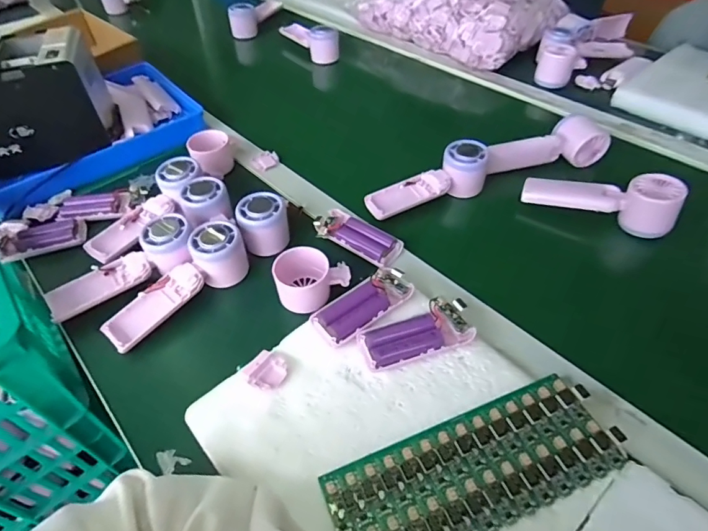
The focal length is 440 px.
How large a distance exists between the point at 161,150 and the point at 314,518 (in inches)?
21.55

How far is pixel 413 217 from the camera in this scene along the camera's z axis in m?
0.62

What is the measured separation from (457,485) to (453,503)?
0.01m

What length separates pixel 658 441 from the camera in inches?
14.79

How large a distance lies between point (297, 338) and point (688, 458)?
340 millimetres

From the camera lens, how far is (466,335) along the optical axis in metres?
0.41

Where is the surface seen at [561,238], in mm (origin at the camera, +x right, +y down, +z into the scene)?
(261, -34, 567)

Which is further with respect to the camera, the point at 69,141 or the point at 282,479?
the point at 69,141

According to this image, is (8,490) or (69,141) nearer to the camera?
(8,490)

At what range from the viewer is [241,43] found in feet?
3.17

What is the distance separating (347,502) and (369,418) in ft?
0.23

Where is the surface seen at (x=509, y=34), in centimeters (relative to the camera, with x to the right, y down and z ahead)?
(26.1, -38.8, 75.3)

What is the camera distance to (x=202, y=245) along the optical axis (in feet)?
1.51

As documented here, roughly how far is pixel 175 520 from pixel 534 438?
269mm

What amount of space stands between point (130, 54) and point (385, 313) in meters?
0.70

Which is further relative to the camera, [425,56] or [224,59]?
[224,59]

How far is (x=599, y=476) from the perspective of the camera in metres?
0.34

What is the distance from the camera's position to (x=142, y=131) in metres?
0.66

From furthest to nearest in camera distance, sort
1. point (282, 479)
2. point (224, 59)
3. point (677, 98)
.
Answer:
point (224, 59) > point (677, 98) > point (282, 479)

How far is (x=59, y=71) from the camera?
1.801 feet

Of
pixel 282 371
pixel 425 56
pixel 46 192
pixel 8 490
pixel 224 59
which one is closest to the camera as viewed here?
pixel 282 371

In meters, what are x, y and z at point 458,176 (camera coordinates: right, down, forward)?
(0.131, -0.112, 0.562)

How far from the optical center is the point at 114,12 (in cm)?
105.8
